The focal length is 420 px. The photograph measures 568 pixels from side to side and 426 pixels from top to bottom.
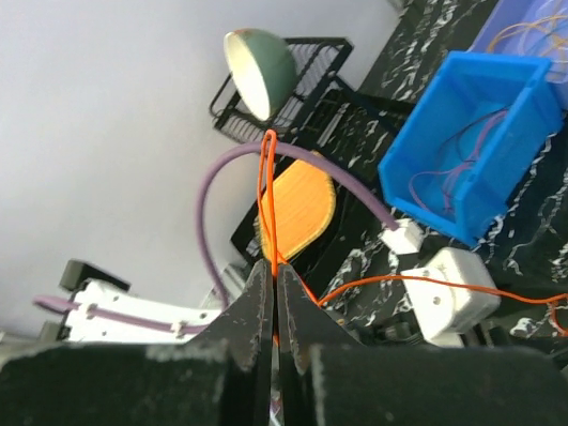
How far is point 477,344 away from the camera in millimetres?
277

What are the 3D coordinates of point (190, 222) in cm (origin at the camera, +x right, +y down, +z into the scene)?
(-20.2, 2.0, 90.8)

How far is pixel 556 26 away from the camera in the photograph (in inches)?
24.85

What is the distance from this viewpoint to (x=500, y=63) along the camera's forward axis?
557 millimetres

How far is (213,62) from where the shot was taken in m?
0.804

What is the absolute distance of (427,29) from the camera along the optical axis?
839 mm

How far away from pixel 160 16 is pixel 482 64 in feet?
1.754

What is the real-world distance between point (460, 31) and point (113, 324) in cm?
76.0

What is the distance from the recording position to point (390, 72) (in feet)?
2.842

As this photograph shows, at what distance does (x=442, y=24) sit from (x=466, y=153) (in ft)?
1.040

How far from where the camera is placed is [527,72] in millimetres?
534

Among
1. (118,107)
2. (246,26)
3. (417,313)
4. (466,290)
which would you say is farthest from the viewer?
(246,26)

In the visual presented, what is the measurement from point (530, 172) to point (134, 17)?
0.674 metres

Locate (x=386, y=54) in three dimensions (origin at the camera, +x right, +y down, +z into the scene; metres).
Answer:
(0.220, -0.341, 0.897)

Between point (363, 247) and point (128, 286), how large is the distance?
40.2 centimetres

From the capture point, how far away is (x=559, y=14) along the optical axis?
63.3 centimetres

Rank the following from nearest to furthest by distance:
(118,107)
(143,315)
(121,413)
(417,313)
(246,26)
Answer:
1. (121,413)
2. (417,313)
3. (143,315)
4. (118,107)
5. (246,26)

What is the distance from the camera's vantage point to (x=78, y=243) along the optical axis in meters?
0.810

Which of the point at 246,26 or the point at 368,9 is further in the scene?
the point at 368,9

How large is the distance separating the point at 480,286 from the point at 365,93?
2.326ft

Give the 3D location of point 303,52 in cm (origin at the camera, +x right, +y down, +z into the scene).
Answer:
(3.3, -27.4, 71.7)

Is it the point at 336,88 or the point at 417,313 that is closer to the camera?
the point at 417,313

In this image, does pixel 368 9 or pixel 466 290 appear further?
pixel 368 9
